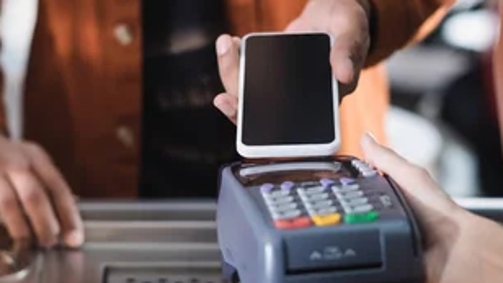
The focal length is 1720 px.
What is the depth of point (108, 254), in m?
1.562
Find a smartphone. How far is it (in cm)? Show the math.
Location: (286, 97)
Opposite edges: (286, 33), (288, 157)
Apparent size = √((288 - 286)² + (157 - 33)²) = 124 px
Physical size ≈ 10.0 cm
Depth = focal length × physical size / apparent size = 1720 × 10.0 / 124 = 138.7 cm
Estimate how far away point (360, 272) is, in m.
1.201
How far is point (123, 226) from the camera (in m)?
1.597
